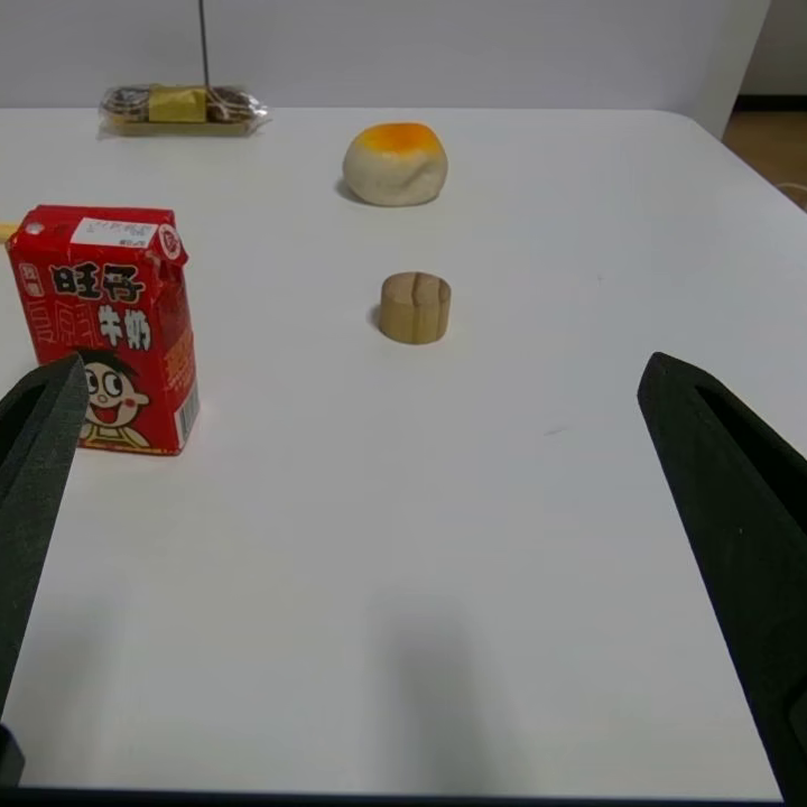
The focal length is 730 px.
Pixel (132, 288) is 7.4 cm above the table.
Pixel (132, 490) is 0.0 cm above the table.
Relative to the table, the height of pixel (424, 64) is 3.4 cm.
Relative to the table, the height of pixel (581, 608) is 0.0 cm.
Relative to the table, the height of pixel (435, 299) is 2.2 cm.
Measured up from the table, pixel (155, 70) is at 2.9 cm.
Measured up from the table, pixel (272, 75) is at 2.4 cm.
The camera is 19.0 cm above the table.
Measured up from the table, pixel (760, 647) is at 11.0 cm.
